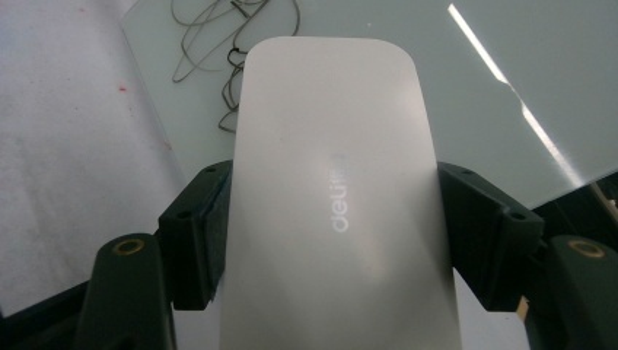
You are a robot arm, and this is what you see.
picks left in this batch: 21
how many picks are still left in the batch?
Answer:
There are 21 picks left in this batch.
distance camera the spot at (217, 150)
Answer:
That's 174 mm.
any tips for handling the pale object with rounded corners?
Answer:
Its surface looks smooth, so keep an even grip on both sides and set it down gently.
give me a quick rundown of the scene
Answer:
A black two-sided gripper has a smooth whitish object with rounded corners and 'deli' lettering between its jaws. Behind it is a pale, glossy surface with a loose tangle of thin dark wire or cord and a bright streak of reflected light. A whitish, lightly marked surface is off to the left.
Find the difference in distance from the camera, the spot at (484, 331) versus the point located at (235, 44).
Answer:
by 125 mm
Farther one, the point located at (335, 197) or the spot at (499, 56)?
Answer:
Probably the spot at (499, 56).
